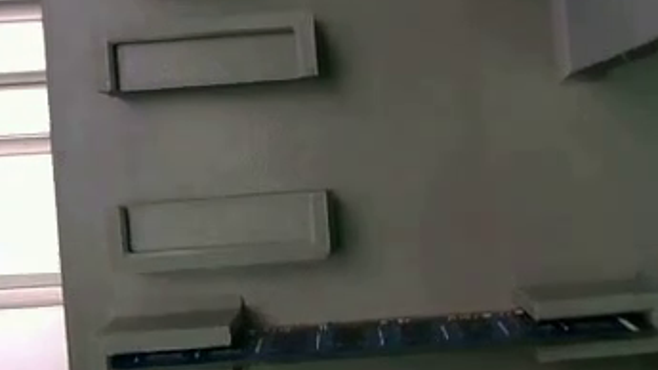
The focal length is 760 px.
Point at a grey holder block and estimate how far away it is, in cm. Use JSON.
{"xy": [178, 235], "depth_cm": 19.9}
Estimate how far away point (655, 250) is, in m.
0.211
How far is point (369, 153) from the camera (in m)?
0.209
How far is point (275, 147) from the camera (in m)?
0.208
